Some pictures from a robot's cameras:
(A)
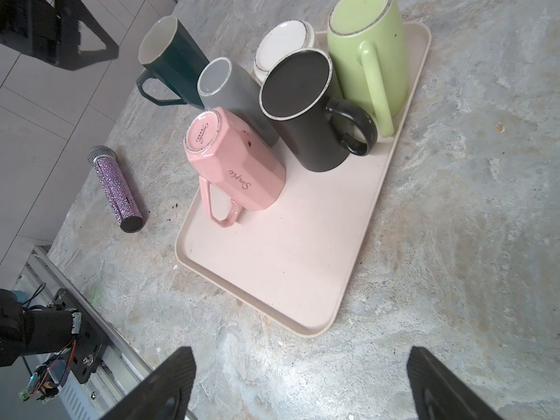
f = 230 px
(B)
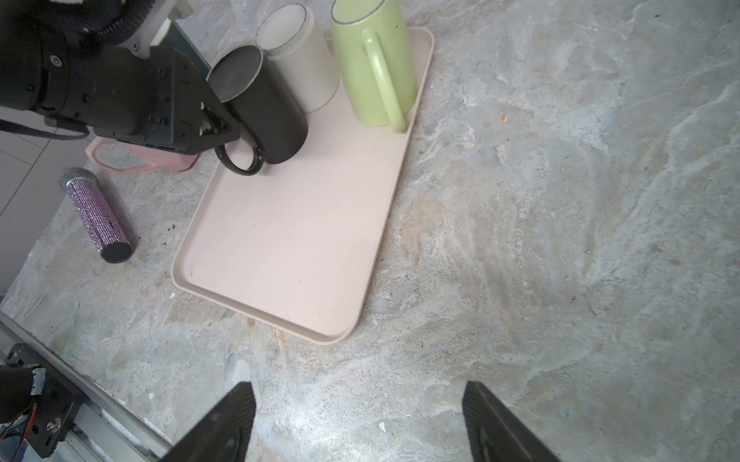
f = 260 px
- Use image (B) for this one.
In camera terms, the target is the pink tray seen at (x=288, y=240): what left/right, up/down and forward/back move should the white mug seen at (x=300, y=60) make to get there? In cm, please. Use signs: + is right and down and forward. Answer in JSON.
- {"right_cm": -1.5, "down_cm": 19.8, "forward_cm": 0.4}
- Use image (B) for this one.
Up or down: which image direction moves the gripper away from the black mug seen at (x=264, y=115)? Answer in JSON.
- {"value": "down"}
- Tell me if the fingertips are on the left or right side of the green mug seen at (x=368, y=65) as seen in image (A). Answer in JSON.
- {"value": "left"}
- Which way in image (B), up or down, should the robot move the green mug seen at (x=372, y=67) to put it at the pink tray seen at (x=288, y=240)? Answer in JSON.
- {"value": "down"}
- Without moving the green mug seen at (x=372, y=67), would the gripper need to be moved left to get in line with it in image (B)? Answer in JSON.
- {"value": false}
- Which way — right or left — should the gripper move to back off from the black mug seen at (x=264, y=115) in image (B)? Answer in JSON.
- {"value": "right"}
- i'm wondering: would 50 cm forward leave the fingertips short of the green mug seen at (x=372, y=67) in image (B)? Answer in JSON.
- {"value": false}
